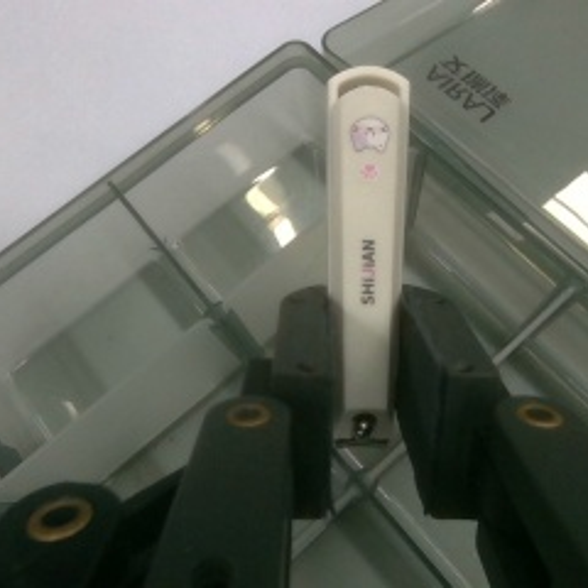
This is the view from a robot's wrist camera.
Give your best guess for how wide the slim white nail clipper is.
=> 0.5 in
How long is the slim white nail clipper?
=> 2.4 in
